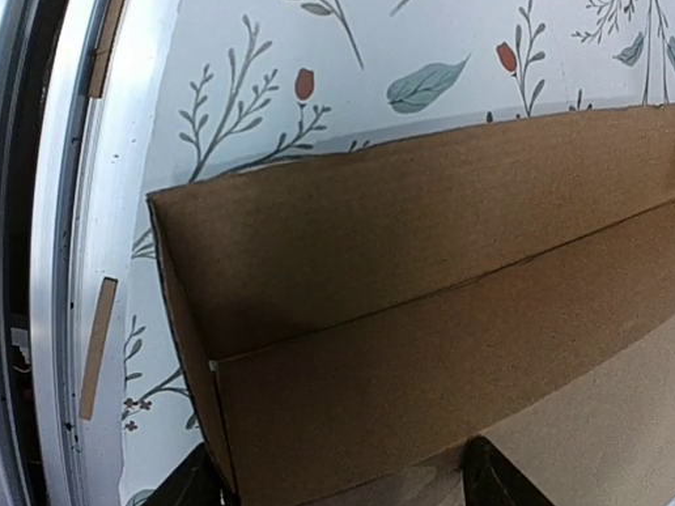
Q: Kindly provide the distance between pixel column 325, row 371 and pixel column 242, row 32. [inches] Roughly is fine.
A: approximately 4 inches
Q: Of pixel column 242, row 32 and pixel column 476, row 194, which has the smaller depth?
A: pixel column 242, row 32
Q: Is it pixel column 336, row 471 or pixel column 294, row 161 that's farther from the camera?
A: pixel column 294, row 161
